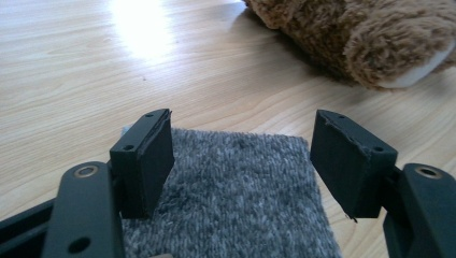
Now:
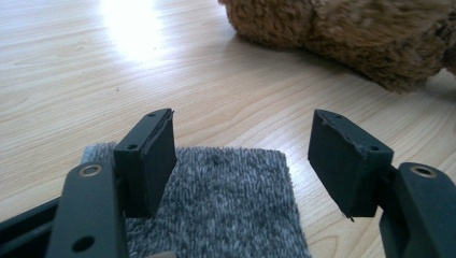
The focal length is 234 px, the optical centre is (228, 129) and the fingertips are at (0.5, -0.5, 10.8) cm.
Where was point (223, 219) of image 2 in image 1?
[250, 196]
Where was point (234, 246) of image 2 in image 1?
[262, 220]
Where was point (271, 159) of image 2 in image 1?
[294, 144]
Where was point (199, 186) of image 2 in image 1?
[228, 166]
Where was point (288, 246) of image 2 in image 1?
[311, 223]
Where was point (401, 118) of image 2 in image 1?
[416, 113]
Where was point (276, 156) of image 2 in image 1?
[299, 141]
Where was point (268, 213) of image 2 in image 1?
[292, 192]
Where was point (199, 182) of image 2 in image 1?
[228, 162]
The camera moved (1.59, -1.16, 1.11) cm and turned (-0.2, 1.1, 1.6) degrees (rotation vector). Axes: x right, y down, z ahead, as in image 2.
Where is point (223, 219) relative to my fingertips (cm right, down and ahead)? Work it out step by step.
In image 1: (250, 196)
Lens distortion: small
Corrected for the turn = (250, 196) rotated by (0.2, -1.1, -1.6) degrees = (247, 194)
Parallax in y = 194 - 219 = -25 px
Pixels from centre = 194 - 129 = 65 px
Depth = (focal length * move down - pixels from centre * move ahead) / parallax = (234 * (-1.16) - 65 * 1.11) / (-25) = (-271.44 - 72.15) / (-25) = -343.59 / (-25) = 13.7 cm
Right of the camera = (x - centre x) * depth / focal length = (223 - 228) * 13.7 / 234 = -0.3 cm
Down from the camera = (y - centre y) * depth / focal length = (219 - 129) * 13.7 / 234 = 5.3 cm
From the fingertips = (right, down, depth) - fingertips = (-0.3, 5.3, 13.7) - (0.5, -0.5, 10.8) = (-0.8, 5.8, 2.9) cm
Is that point where the fingertips would close? no
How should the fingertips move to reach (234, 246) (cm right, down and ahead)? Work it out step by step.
In image 1: (262, 220)
Lens distortion: small
Corrected for the turn = (262, 220) rotated by (0.2, -1.1, -1.6) degrees = (260, 218)
Parallax in y = 218 - 246 = -28 px
Pixels from centre = 218 - 129 = 89 px
Depth = (focal length * move down - pixels from centre * move ahead) / parallax = (234 * (-1.16) - 89 * 1.11) / (-28) = (-271.44 - 98.79) / (-28) = -370.23 / (-28) = 13.2 cm
Right of the camera = (x - centre x) * depth / focal length = (234 - 228) * 13.2 / 234 = 0.3 cm
Down from the camera = (y - centre y) * depth / focal length = (246 - 129) * 13.2 / 234 = 6.6 cm
From the fingertips = (right, down, depth) - fingertips = (0.3, 6.6, 13.2) - (0.5, -0.5, 10.8) = (-0.2, 7.1, 2.4) cm
Is that point where the fingertips would close? no
